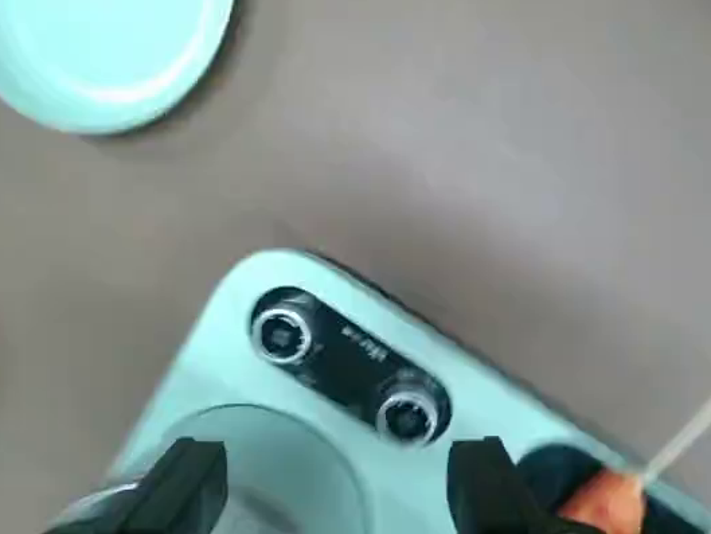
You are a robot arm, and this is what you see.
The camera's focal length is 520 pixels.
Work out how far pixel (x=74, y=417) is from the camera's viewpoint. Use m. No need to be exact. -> Approximately 0.40 m.
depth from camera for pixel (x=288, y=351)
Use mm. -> Approximately 291 mm.
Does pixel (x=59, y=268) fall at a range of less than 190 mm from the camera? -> No.
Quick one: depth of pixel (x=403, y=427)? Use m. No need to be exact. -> Approximately 0.28 m.
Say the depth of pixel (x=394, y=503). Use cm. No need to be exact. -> Approximately 31 cm.
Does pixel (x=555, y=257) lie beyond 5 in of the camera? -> Yes.
